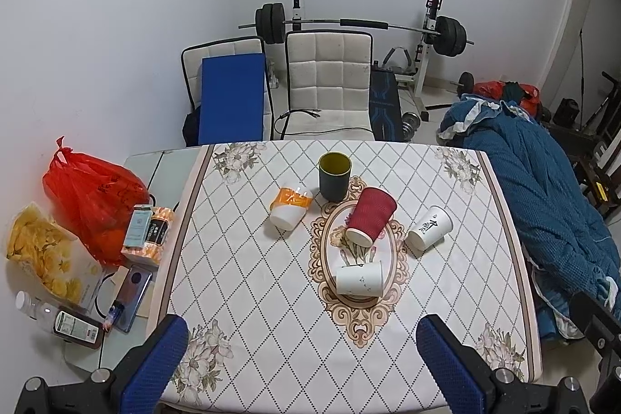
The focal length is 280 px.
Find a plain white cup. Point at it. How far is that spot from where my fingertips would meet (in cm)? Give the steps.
Where the fingertips would meet: pixel (299, 306), depth ~ 13.1 cm
Plain white cup: pixel (359, 279), depth ~ 49.4 cm
Forward = object depth - fingertip depth = 49.4 - 13.1 = 36.3 cm
Right of the fingertips ~ 10.8 cm
Down from the fingertips ~ 4.8 cm
Total distance = sqrt(forward**2 + right**2 + down**2) = sqrt(36.3**2 + 10.8**2 + 4.8**2) = 38.2 cm
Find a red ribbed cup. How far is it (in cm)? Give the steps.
Location: (370, 215)
Edges: (353, 208), (384, 226)
Size in the image = sqrt((384 - 353)**2 + (226 - 208)**2) = 36 px
Real size ~ 7.5 cm
Depth = focal length * real size / size in the image = 280 * 7.5 / 36 = 58.3 cm
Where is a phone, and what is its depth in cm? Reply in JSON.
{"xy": [132, 294], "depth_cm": 55.1}
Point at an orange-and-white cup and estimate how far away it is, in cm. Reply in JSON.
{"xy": [290, 206], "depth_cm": 57.8}
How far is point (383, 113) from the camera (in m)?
1.692
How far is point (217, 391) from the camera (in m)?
0.452
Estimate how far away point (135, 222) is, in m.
0.574
